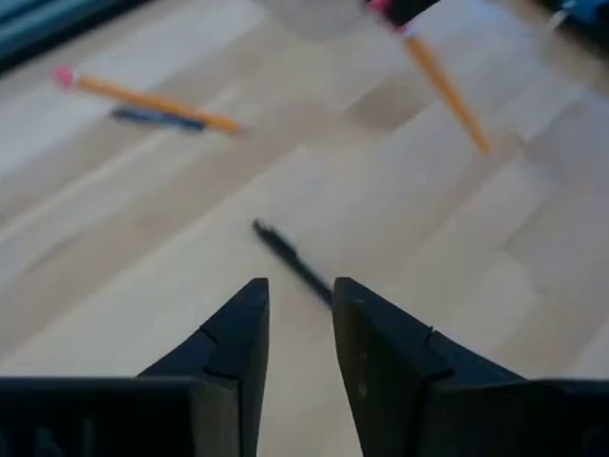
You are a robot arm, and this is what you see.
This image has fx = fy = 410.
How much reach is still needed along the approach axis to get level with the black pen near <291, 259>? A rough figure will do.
21 centimetres.
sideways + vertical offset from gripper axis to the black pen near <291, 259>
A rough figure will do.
Right 1 centimetre, down 8 centimetres.
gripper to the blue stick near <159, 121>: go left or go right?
Left.
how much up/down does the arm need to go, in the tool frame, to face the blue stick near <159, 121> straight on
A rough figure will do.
Up 2 centimetres.
